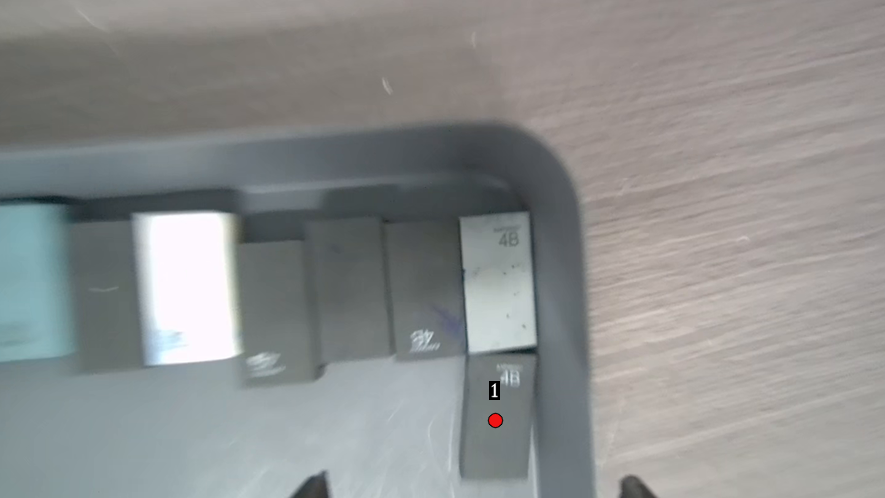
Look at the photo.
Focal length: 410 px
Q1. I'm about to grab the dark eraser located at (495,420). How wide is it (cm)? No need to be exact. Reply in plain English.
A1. The width across the dark eraser located at (495,420) works out to 3 cm.

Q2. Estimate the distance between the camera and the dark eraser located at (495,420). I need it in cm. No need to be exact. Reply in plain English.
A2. The dark eraser located at (495,420) appears at a camera distance of 15 cm.

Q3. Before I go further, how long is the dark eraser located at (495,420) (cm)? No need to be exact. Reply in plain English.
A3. The overall length of the dark eraser located at (495,420) works out to 5 cm.

